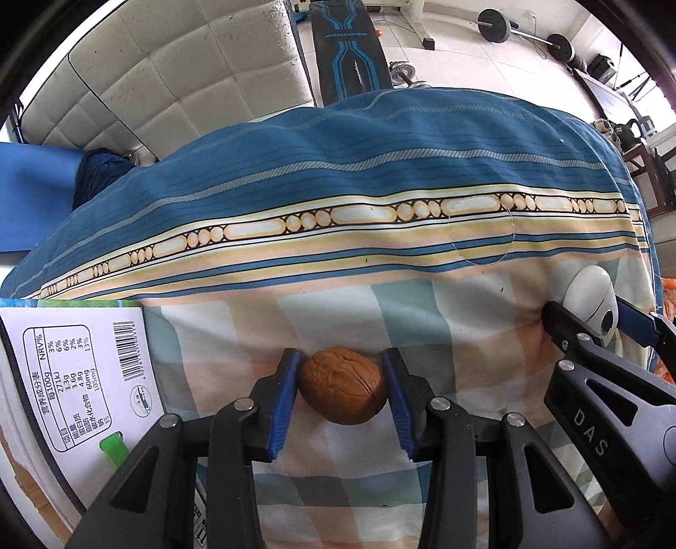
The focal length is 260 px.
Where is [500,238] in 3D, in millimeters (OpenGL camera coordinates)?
(73, 22, -101)

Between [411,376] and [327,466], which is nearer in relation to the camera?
[411,376]

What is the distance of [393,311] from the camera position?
0.11 metres

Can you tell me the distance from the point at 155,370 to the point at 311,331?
10.3cm

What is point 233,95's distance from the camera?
0.38m

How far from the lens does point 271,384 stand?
8.7 cm

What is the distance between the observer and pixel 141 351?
11.4 centimetres

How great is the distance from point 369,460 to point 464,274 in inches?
4.10

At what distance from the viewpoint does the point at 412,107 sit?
11.1 cm

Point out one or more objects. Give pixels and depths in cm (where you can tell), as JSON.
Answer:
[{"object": "checked cloth", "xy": [423, 321], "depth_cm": 11.1}, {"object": "printed white carton", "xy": [72, 380]}]

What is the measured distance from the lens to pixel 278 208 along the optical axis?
112 mm

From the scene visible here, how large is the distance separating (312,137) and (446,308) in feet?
0.34

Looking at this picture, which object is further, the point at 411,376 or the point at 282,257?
the point at 282,257

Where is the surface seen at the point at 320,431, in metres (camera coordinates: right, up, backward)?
(-0.010, -0.072, -0.115)

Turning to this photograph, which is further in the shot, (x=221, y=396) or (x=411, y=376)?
(x=221, y=396)

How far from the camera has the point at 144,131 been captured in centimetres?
36.1

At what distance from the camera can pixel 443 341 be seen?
0.11 metres

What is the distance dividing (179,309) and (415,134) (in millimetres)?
148
